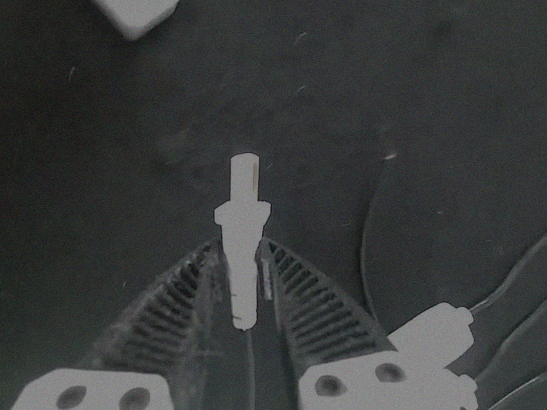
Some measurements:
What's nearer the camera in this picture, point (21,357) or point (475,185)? point (21,357)
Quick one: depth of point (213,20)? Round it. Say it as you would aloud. twenty centimetres
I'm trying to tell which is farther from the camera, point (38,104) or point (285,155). point (285,155)
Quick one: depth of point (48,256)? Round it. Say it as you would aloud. nineteen centimetres
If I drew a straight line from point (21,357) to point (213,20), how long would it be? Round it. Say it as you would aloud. nineteen centimetres
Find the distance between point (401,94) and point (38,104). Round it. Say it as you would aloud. nineteen centimetres
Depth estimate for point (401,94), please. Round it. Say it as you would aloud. twenty-four centimetres
